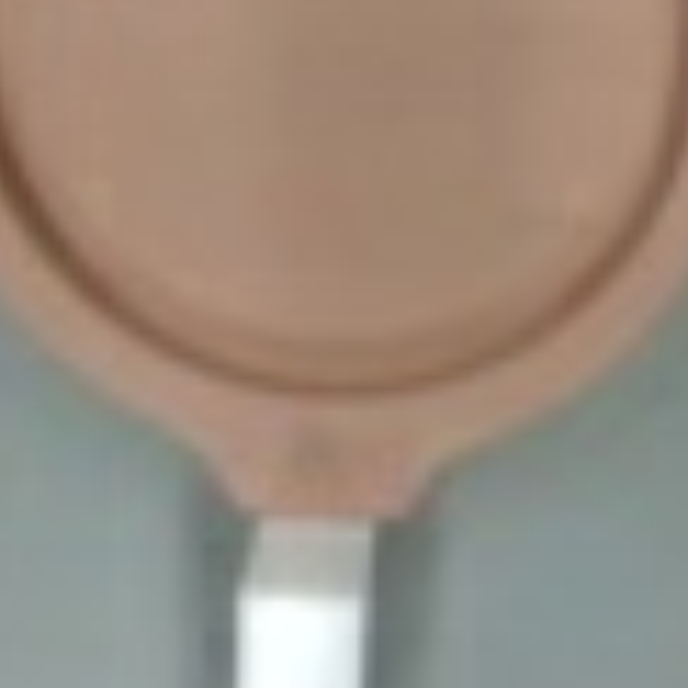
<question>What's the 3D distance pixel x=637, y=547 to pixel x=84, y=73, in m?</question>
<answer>0.12</answer>
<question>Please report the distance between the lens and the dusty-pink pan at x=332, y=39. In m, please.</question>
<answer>0.27</answer>
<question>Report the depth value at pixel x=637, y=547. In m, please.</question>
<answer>0.30</answer>
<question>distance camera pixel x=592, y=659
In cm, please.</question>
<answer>31</answer>
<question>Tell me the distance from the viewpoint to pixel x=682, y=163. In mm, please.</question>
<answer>258</answer>
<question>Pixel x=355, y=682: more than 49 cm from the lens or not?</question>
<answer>no</answer>
